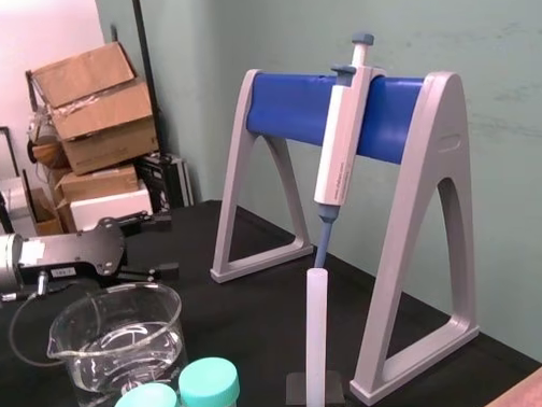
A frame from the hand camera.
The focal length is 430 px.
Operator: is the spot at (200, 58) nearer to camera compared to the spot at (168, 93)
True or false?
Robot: True
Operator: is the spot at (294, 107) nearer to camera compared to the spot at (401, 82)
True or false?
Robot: False
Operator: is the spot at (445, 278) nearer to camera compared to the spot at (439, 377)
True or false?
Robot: False
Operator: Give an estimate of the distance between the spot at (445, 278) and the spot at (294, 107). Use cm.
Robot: 51.8 cm
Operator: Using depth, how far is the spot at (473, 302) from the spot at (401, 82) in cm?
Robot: 23.2 cm
